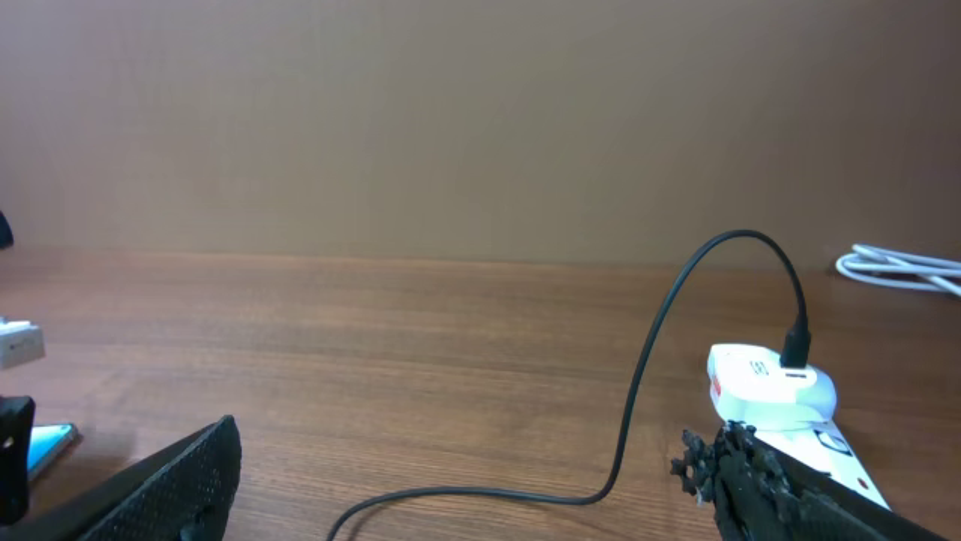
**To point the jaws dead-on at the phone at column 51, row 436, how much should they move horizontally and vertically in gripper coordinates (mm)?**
Left by 318 mm, down by 192 mm.

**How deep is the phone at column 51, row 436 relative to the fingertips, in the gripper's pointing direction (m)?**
0.202 m.

